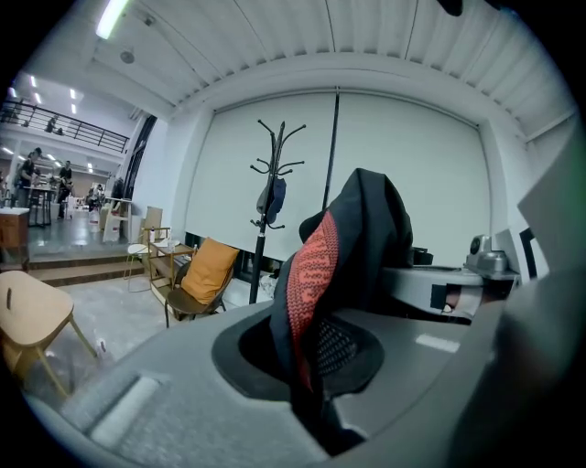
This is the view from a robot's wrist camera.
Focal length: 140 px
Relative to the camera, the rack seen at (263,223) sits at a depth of 81.3 cm.
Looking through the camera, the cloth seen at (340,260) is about 9.0 cm away.
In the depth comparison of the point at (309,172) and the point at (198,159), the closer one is the point at (309,172).
